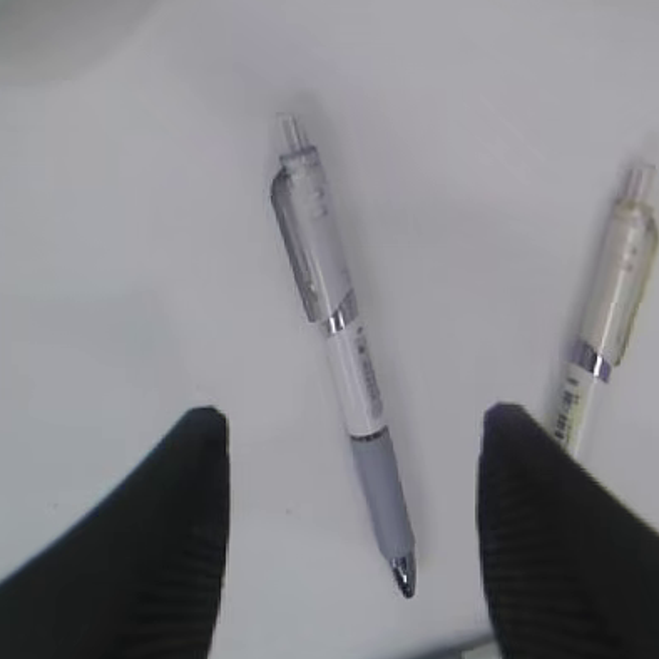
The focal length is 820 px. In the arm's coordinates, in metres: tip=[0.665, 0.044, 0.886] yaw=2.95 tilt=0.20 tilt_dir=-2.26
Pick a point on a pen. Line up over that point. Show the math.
Pen: pixel (300, 201)
Spot straight below the gripper: (311, 288)
Offset right in the image ≈ -0.003 m
Offset up in the image ≈ 0.025 m
Image right, in the arm's axes = (cos(yaw), sin(yaw)) = (cos(2.95), sin(2.95)) = (-0.982, 0.190)
Image up, in the arm's axes = (-sin(yaw), cos(yaw)) = (-0.190, -0.982)
Move = offset right × image right + offset up × image up = -0.003 × (-0.982, 0.190) + 0.025 × (-0.190, -0.982) = (-0.002, -0.025) m
New position = tip + move = (0.665, 0.044) + (-0.002, -0.025) = (0.663, 0.019) m
Distance to move = √((-0.002)² + (-0.025)²) = 0.025 m
Lined up to begin with (within 0.02 m)? 0.025 ≥ 0.02, so no
